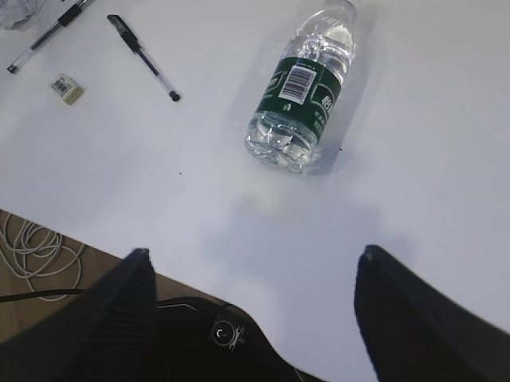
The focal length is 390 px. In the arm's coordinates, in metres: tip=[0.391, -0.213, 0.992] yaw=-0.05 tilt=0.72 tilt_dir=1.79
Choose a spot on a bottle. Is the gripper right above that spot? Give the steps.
Bottle: at (307, 88)
Going straight down, the gripper lands at: (307, 272)
Gap right in the picture ≈ 0.010 m
Gap up in the picture ≈ 0.143 m
Picture right, in the arm's axes = (cos(yaw), sin(yaw)) = (cos(-0.05), sin(-0.05)) = (0.999, -0.050)
Picture up, in the arm's axes = (-sin(yaw), cos(yaw)) = (0.050, 0.999)
Move = gap right · picture right + gap up · picture up = 0.010 · (0.999, -0.050) + 0.143 · (0.050, 0.999) = (0.017, 0.142) m
New position = tip + move = (0.391, -0.213) + (0.017, 0.142) = (0.408, -0.071) m
Distance to move = √(0.017² + 0.142²) = 0.143 m
Lined up (within 0.02 m)? 0.143 ≥ 0.02, so no
